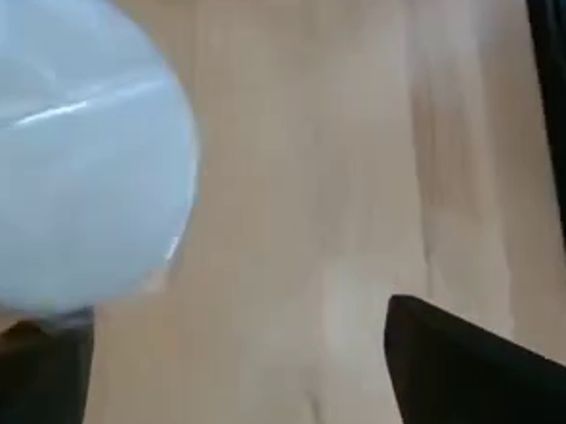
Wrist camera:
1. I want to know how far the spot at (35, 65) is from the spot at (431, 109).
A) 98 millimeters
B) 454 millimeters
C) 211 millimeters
C) 211 millimeters
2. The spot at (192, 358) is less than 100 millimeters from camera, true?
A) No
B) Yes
A) No
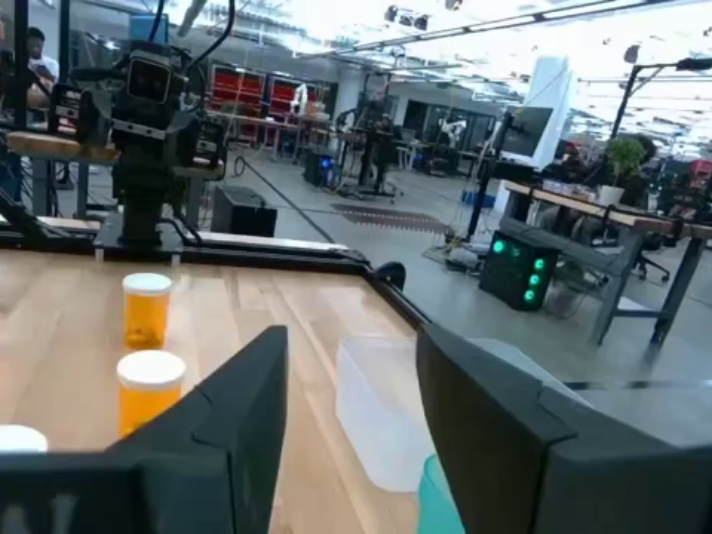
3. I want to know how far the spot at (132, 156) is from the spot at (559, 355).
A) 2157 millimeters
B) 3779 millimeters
A) 2157 millimeters
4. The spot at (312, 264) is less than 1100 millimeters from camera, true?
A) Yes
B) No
A) Yes
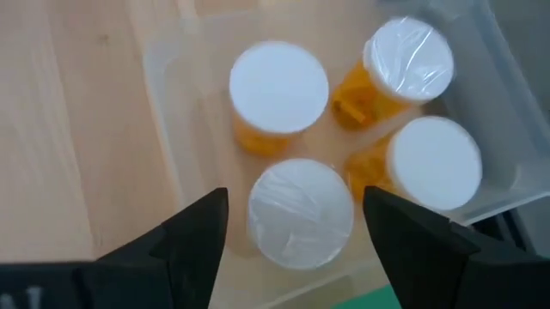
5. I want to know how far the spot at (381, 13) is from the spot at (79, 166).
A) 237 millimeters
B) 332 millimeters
A) 237 millimeters
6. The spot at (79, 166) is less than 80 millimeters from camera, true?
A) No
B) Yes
A) No
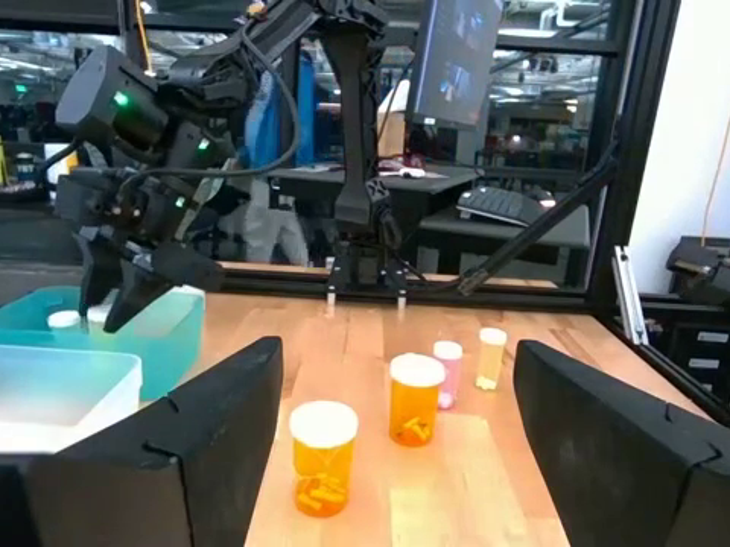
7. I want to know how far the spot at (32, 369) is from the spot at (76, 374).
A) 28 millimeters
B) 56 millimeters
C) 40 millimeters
C) 40 millimeters
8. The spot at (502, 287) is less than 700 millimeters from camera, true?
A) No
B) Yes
A) No
